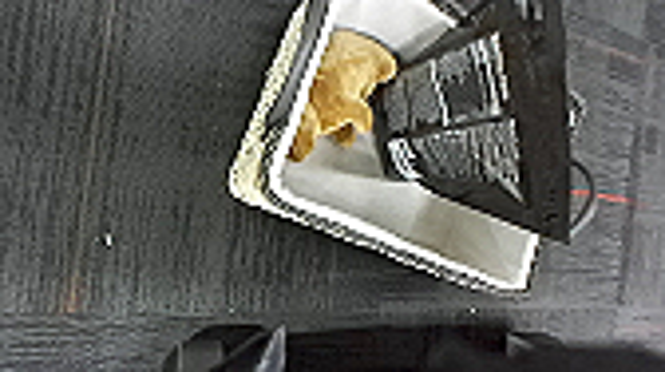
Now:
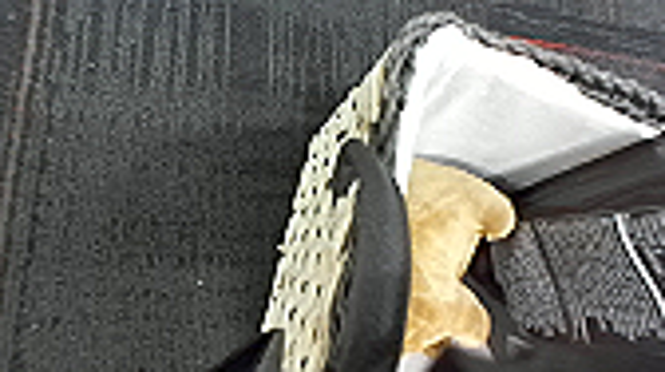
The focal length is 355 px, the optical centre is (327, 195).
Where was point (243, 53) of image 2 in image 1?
out of view
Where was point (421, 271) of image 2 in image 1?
[345, 86]
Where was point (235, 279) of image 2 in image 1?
[240, 92]
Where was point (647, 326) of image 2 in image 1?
[436, 118]
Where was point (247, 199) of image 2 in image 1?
[252, 47]
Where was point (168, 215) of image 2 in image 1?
[203, 45]
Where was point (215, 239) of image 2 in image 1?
[230, 66]
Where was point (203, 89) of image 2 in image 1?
out of view
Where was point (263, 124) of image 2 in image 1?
out of view
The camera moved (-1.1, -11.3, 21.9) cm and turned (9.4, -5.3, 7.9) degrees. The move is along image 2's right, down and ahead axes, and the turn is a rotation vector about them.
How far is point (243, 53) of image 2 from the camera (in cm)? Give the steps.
Same point in image 1: out of view, so can't triangulate
Estimated depth ≈ 31.9 cm
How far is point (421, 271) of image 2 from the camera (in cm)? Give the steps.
Same point in image 1: (345, 86)
Lens distortion: small
With the camera's turn undone = (345, 86) rotated by (-9.4, 5.3, -7.9) degrees = (366, 143)
Shift in y = 143 - 271 = -128 px
Pixels from centre = 143 - 195 = -52 px
Depth = (focal length * move down - pixels from centre * move ahead) / shift = (355 * (-11.3) - (-52) * 21.9) / (-128) = (-4011.5 - (-1138.8)) / (-128) = -2872.7 / (-128) = 22.4 cm
